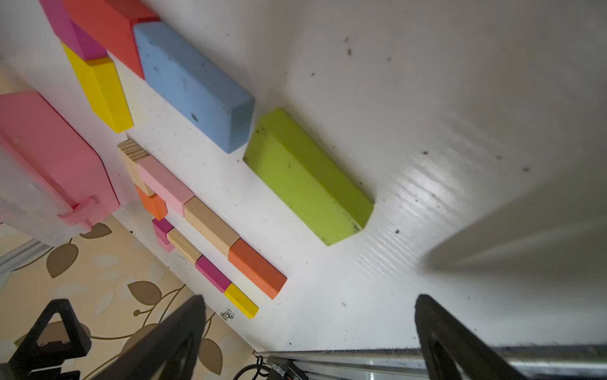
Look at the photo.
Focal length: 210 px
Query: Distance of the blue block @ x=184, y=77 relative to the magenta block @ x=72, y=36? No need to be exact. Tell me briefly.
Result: Around 11 cm, point to point.
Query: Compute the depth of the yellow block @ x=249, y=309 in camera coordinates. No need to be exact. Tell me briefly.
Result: 30 cm, roughly.
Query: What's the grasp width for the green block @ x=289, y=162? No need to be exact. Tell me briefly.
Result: My estimate is 3 cm.
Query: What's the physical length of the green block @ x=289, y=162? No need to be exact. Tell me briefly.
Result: Around 6 cm long.
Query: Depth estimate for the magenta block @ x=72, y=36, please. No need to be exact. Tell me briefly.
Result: The magenta block @ x=72, y=36 sits about 13 cm away.
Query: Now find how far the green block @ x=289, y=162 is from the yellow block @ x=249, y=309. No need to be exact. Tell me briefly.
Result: Somewhere around 28 cm.
